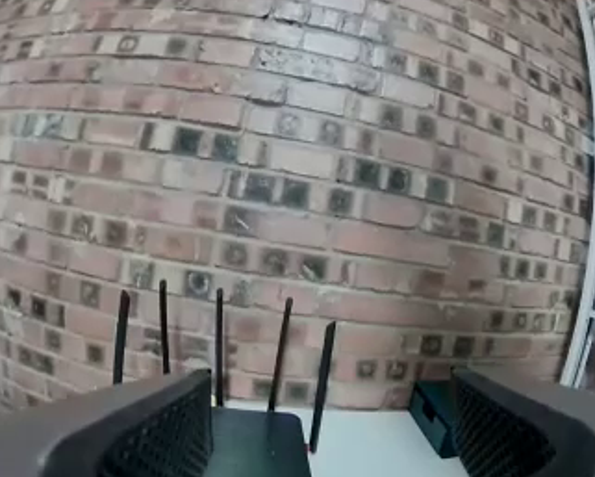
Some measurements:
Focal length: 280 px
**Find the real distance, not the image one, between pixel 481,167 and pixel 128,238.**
approx. 68.7cm

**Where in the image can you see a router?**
247,470

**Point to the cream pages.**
not in the image

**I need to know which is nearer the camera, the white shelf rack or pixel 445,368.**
white shelf rack not visible

